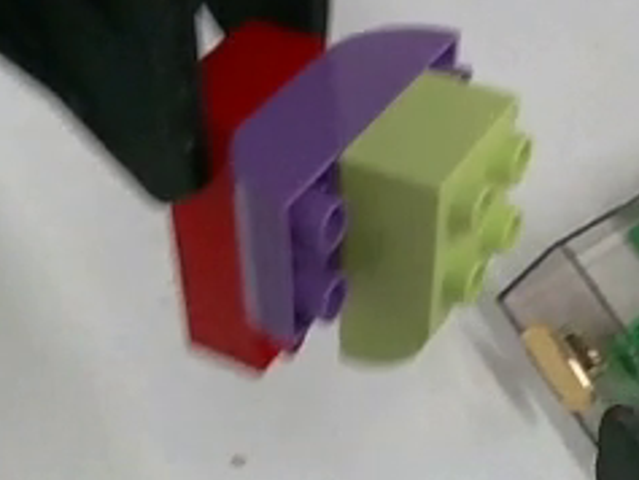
**Is it wrong to say that the purple brick near column 287, row 149 sits right of the green lego near column 424, row 176 from the camera's point of view?
(1) yes
(2) no**
(1)

**Scanning this photo from bottom to top, which do you reach first, the green lego near column 424, row 176 or the chunky red lego near column 252, row 63?
(1) the chunky red lego
(2) the green lego**
(2)

**Asked which side of the green lego near column 424, row 176 the purple brick near column 287, row 149 is on, which answer would be the truth, left or right?
(1) right
(2) left**
(2)

